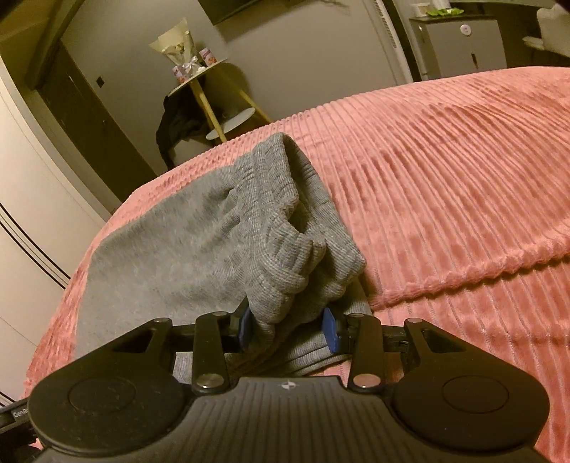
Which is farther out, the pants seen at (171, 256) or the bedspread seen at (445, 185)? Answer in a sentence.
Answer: Between the pants seen at (171, 256) and the bedspread seen at (445, 185), the object deeper in the scene is the pants.
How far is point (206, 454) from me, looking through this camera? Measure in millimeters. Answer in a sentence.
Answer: Point (206, 454) has a depth from the camera of 34 mm.
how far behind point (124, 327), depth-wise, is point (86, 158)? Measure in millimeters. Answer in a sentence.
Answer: The additional distance from the camera to point (86, 158), beyond point (124, 327), is 2081 mm.
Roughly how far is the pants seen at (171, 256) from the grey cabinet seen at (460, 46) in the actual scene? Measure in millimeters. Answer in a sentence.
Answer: Between the pants seen at (171, 256) and the grey cabinet seen at (460, 46), the distance is 1398 mm.
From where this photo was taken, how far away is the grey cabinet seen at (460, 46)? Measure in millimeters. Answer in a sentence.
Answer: The estimated depth of the grey cabinet seen at (460, 46) from the camera is 775 mm.
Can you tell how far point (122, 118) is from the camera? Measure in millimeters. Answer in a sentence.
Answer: From where the picture was taken, point (122, 118) is about 1909 mm away.
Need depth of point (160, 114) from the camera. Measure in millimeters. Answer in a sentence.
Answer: From the look of it, point (160, 114) is 1855 mm from the camera.
